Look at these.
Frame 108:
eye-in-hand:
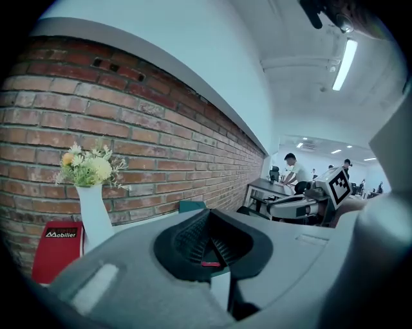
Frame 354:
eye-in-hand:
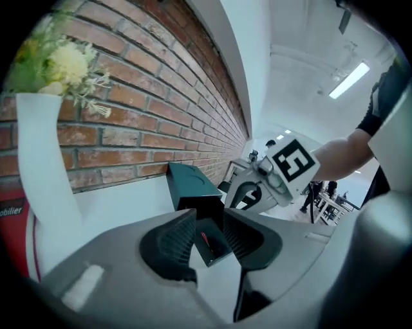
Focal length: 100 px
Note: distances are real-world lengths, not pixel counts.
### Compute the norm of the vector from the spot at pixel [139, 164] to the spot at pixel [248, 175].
353 millimeters.

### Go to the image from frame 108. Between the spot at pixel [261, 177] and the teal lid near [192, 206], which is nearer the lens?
The teal lid near [192, 206].

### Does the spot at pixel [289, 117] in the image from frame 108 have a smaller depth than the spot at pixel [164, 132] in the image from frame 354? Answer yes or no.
No.

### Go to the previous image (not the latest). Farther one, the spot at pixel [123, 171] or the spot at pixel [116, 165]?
The spot at pixel [123, 171].

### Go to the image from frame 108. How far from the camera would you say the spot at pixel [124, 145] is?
296 millimeters.

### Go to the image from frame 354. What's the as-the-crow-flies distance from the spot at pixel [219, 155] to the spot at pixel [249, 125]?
921 millimeters.

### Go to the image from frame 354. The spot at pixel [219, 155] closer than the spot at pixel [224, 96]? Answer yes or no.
No.

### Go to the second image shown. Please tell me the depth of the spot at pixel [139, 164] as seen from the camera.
309 millimeters.

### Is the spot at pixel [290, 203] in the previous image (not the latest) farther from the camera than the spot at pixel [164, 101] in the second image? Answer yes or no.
No.

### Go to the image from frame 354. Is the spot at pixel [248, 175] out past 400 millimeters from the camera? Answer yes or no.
No.

